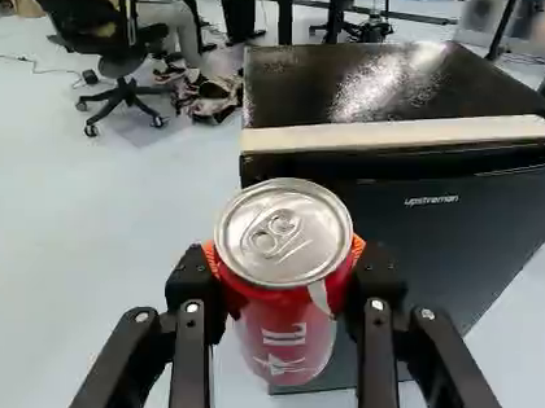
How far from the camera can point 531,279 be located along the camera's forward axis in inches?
43.93

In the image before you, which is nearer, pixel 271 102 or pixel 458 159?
pixel 458 159

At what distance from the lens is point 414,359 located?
11.8 cm

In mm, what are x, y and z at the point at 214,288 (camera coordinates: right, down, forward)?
(-25, 37, 142)

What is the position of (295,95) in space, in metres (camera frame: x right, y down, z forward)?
(0.036, -0.169, 0.462)

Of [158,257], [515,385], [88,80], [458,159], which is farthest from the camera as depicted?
[88,80]

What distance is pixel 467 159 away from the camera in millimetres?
366

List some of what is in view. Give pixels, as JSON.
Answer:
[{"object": "red can", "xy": [283, 345]}, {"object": "fridge", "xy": [456, 245]}]

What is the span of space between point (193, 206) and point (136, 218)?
246 millimetres

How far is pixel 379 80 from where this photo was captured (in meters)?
0.497

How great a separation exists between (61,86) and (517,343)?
3251mm

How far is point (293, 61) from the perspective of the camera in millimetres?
567

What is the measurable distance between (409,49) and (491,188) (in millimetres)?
386

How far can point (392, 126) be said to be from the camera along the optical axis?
38.8cm

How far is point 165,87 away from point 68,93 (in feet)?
2.882

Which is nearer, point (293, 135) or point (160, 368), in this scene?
point (160, 368)

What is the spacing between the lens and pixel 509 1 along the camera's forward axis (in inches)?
92.48

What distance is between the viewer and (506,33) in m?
2.755
